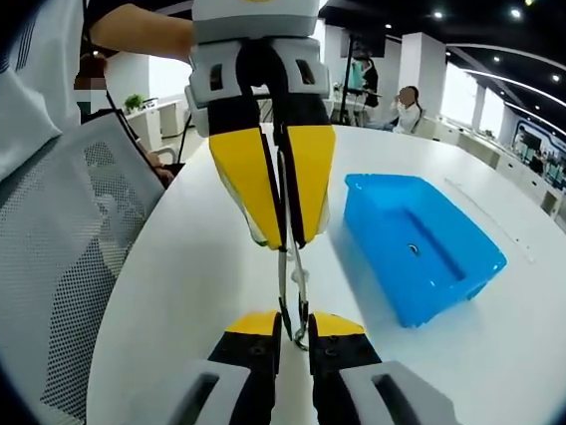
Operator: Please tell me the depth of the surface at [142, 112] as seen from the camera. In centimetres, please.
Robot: Roughly 232.9 cm from the viewpoint.
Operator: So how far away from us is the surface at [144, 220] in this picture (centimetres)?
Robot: Roughly 26.8 cm from the viewpoint.
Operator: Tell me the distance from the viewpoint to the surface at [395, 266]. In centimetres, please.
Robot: That's 14.2 cm.
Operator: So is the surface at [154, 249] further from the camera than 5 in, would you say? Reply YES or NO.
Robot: YES
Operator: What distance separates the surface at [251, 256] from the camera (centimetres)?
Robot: 19.4 cm, roughly.
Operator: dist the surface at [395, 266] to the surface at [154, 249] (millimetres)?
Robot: Best guess: 229 mm.
